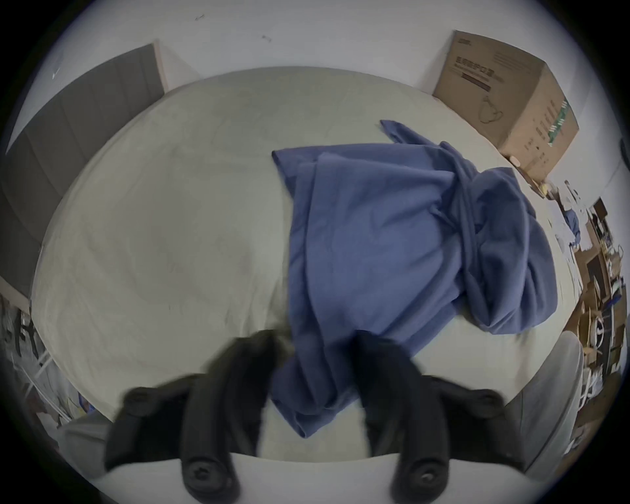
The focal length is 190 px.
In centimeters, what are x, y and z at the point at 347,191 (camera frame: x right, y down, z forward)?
(2.8, -5.3, 15.6)

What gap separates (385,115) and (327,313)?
0.37 m

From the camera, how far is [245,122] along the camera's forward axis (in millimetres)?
227

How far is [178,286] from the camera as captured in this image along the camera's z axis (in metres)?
0.11

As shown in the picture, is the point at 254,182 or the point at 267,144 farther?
the point at 267,144

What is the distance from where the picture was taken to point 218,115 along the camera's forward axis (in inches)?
9.64

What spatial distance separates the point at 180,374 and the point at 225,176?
0.594 feet

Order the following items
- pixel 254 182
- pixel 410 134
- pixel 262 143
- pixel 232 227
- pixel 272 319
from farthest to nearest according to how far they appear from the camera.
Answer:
1. pixel 410 134
2. pixel 262 143
3. pixel 254 182
4. pixel 232 227
5. pixel 272 319

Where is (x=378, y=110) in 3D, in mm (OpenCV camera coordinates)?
(128, -291, 294)

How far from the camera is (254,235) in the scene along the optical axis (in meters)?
0.14

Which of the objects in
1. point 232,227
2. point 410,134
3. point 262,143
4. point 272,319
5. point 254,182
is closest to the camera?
point 272,319

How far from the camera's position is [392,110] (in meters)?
0.31

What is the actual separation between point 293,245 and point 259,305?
0.167 feet

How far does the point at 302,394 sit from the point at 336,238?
0.410ft

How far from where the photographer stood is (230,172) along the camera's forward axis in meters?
0.17

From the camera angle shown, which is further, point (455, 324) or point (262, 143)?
point (262, 143)

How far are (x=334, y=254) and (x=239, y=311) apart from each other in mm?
85

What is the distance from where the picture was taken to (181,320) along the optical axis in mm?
103

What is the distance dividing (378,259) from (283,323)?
97 mm

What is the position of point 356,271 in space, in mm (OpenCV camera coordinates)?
(34, 15, 151)

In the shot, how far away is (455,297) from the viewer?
0.491 ft

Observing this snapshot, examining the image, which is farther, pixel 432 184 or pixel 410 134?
pixel 410 134

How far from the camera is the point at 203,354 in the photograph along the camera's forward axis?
97mm
